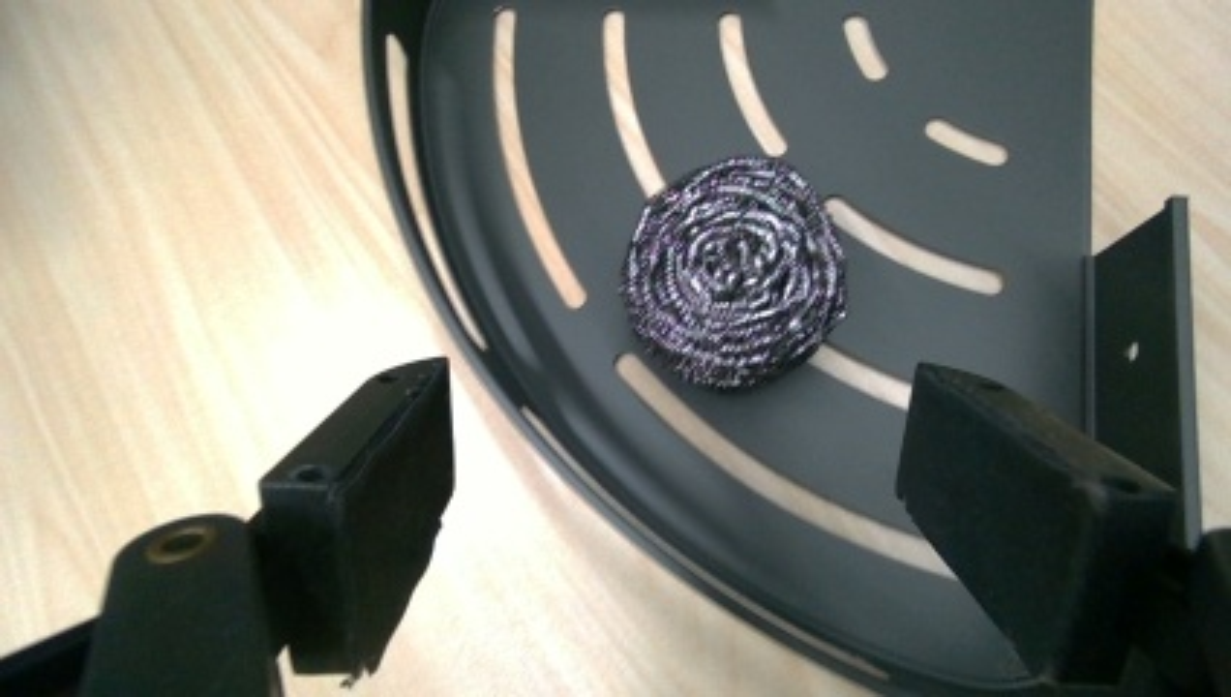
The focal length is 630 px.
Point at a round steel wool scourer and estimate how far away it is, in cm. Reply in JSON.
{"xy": [733, 280], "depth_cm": 15.2}
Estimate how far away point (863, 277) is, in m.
0.19
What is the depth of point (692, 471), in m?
0.18
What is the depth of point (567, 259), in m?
0.20
